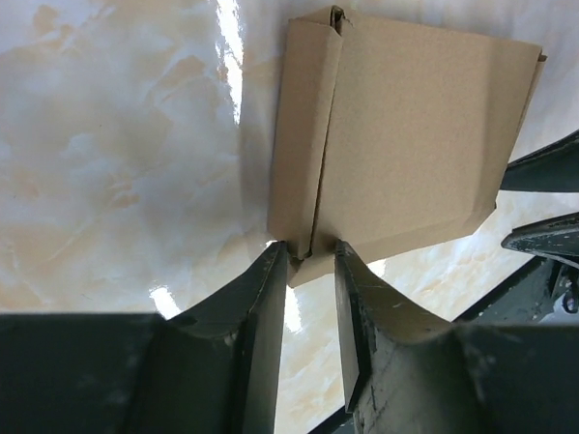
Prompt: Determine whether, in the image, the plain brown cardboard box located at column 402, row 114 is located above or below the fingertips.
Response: Above.

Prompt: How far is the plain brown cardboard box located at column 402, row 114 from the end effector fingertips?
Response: Approximately 2.5 inches.

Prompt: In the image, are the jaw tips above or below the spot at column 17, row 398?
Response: Above.

